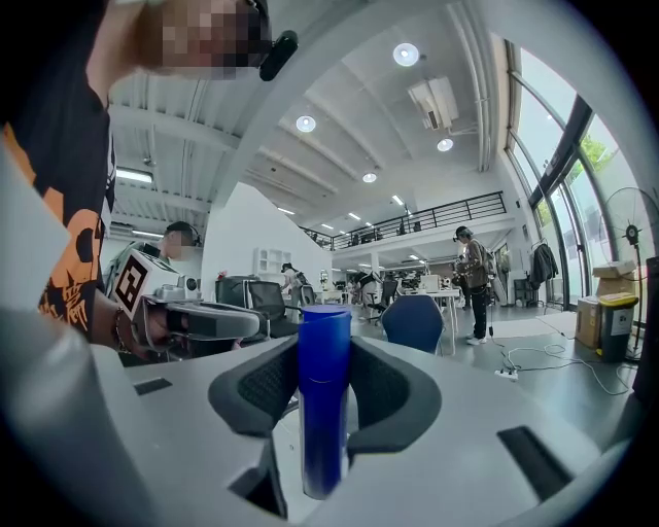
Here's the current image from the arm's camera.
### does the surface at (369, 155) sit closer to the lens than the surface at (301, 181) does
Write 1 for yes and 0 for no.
1

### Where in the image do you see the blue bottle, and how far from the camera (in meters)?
(322, 401), 0.08 meters

